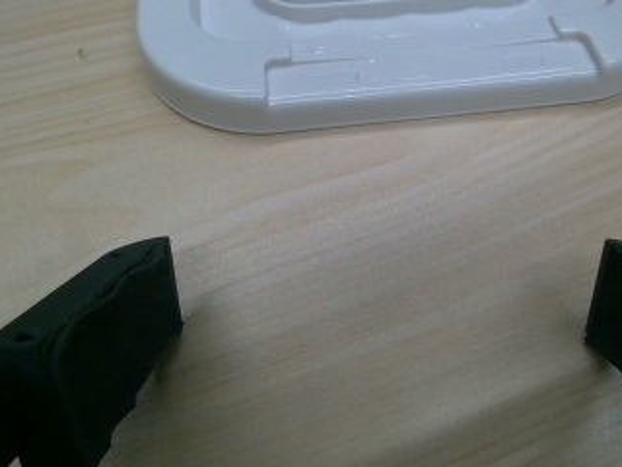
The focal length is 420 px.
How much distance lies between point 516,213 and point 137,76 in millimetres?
120

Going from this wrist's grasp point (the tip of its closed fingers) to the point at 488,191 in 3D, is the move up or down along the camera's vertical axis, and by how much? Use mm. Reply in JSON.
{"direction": "up", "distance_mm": 18}

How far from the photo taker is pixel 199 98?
0.117m

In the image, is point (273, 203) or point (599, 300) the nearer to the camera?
point (599, 300)

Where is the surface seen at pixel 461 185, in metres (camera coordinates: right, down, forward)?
(0.041, -0.013, 0.111)

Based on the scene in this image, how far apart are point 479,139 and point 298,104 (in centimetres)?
5.2

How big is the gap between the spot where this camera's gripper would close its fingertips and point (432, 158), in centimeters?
3.1

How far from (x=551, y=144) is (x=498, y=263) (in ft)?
0.137

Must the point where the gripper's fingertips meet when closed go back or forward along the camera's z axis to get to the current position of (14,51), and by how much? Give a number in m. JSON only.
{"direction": "forward", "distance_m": 0.033}

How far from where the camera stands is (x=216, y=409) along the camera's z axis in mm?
91

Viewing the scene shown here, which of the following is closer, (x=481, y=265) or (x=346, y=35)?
(x=481, y=265)

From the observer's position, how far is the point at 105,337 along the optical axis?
0.219ft

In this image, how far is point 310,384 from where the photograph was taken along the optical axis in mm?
92

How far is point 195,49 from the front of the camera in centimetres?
12.0

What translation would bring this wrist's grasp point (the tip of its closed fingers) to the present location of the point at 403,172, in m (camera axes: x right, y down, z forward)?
(0.006, -0.023, 0.002)

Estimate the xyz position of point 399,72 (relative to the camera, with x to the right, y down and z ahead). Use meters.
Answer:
(0.025, -0.045, 0.115)

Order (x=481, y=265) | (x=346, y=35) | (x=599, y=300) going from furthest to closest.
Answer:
(x=346, y=35), (x=481, y=265), (x=599, y=300)

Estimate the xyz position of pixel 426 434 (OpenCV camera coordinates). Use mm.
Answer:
(24, 42, 86)

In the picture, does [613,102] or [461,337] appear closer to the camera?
[461,337]

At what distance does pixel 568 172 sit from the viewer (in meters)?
0.110

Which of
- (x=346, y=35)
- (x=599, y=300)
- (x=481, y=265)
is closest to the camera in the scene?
(x=599, y=300)

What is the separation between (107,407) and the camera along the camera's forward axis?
0.067 meters

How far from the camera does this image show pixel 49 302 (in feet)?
0.215

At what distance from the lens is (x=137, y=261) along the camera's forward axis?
77 millimetres

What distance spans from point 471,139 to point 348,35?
48 mm

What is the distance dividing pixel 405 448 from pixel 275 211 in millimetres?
63

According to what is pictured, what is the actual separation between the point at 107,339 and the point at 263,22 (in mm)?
106
